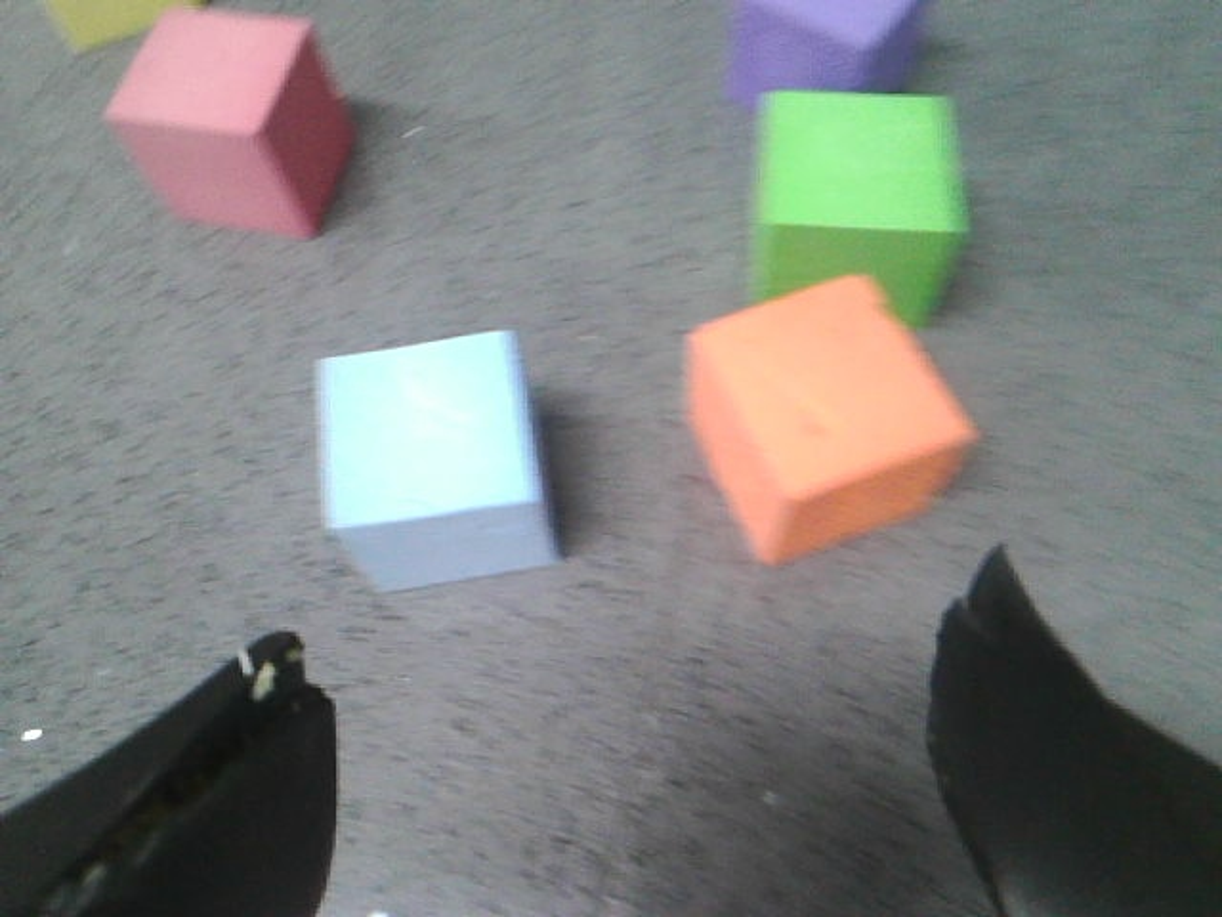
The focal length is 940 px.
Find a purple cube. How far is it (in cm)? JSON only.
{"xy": [850, 46], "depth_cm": 34.8}
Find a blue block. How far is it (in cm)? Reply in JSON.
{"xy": [434, 491], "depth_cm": 27.2}
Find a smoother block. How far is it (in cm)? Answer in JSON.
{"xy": [829, 425], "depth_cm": 27.5}
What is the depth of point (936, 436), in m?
0.273
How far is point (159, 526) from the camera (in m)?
0.333
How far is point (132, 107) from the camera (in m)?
0.342
